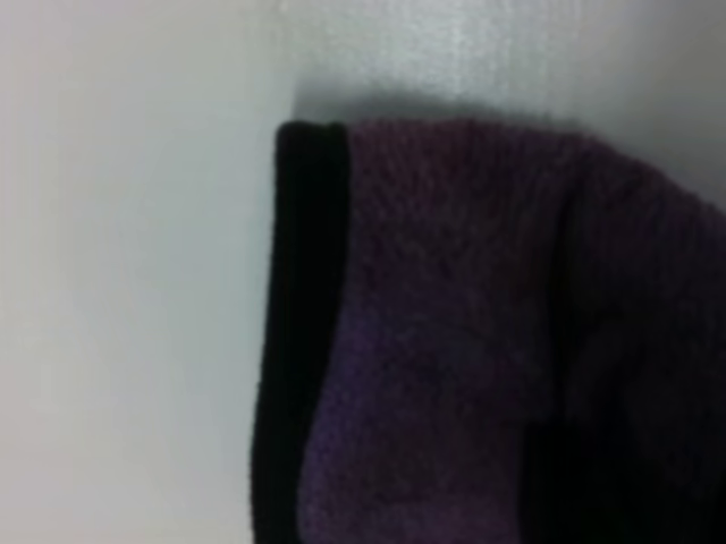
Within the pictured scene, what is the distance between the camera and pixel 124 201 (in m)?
0.112

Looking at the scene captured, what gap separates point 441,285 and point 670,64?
0.043m

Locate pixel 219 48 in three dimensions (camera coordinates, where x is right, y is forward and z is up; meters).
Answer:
(-0.020, 0.099, 0.033)

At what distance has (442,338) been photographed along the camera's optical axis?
10.6cm

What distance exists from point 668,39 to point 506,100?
0.073 feet

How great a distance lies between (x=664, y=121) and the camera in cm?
9.8

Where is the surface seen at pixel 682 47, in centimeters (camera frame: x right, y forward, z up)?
(4.4, 9.3, 3.1)

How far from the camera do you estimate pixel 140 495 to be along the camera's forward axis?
0.142 meters

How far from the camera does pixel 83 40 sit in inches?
3.96

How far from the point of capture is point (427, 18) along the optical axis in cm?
9.5

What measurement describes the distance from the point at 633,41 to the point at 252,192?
0.059 metres

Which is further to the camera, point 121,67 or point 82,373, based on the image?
point 82,373

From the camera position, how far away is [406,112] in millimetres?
102

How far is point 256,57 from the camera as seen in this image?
3.91 inches

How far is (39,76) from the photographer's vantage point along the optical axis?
0.340ft

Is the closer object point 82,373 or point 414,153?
point 414,153

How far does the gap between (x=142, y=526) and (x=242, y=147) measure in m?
0.087

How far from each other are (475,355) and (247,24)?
0.059 m

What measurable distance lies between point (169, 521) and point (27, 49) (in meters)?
0.095

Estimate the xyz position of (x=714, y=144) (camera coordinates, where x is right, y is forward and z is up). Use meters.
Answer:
(0.051, 0.099, 0.019)

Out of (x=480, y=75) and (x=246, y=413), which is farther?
(x=246, y=413)
